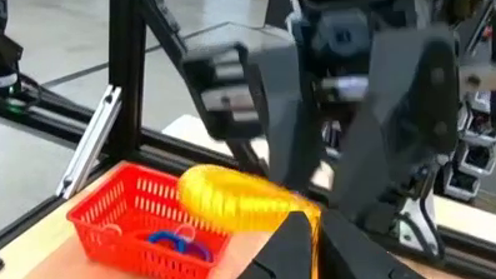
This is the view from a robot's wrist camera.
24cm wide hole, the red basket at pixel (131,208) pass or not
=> Yes
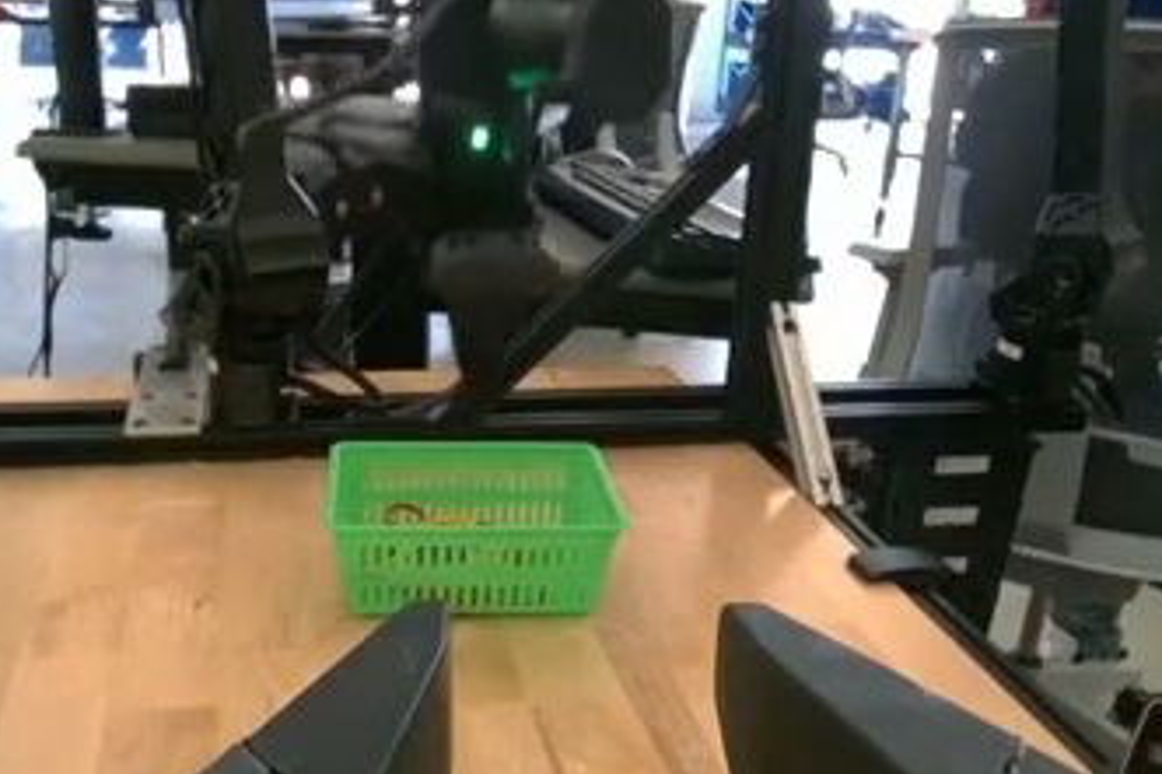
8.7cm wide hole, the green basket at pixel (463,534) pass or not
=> No
